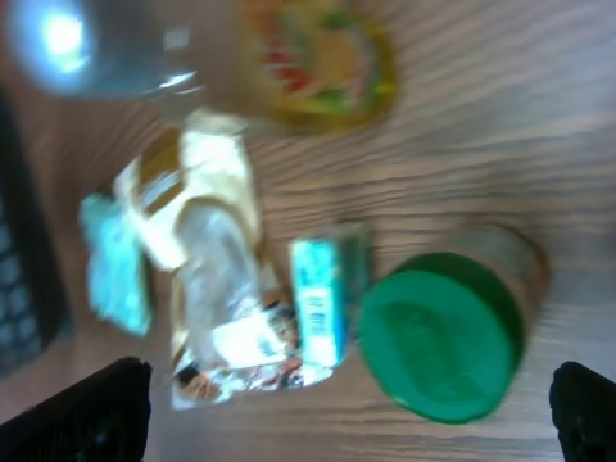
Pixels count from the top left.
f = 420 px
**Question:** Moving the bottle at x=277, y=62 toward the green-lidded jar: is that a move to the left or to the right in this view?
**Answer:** right

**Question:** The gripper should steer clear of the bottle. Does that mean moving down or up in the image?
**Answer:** down

